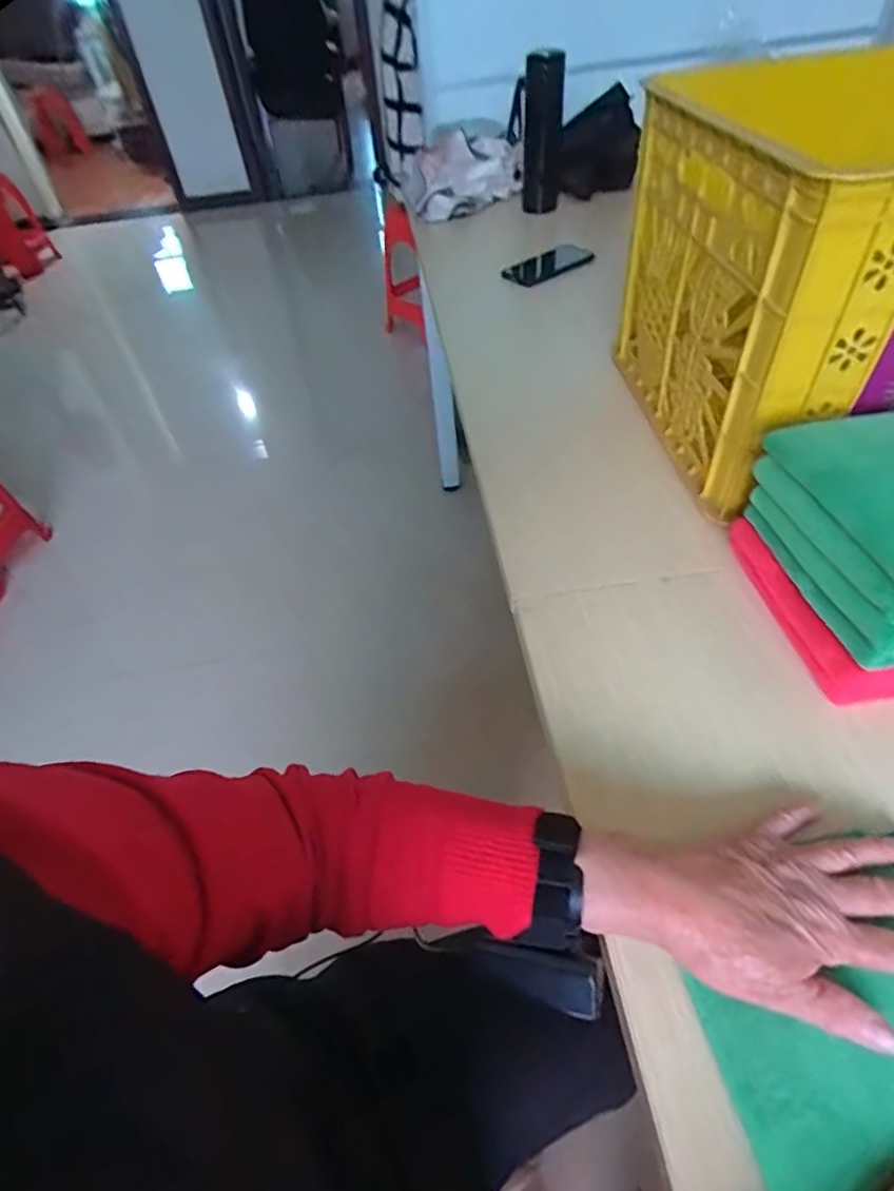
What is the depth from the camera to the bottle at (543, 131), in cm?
122.7
